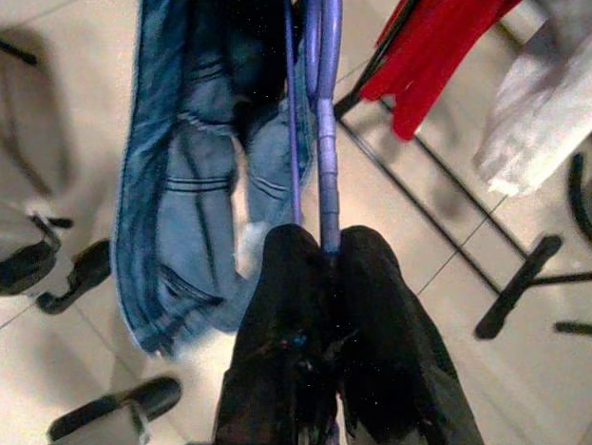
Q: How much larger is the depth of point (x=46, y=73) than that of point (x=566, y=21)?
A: That's about 0.37 meters.
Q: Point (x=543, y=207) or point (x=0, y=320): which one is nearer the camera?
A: Point (x=0, y=320) is closer to the camera.
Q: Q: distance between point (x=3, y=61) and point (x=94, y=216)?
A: Close to 0.43 meters.
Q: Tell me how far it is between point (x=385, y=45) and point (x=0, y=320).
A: Somewhere around 0.86 meters.
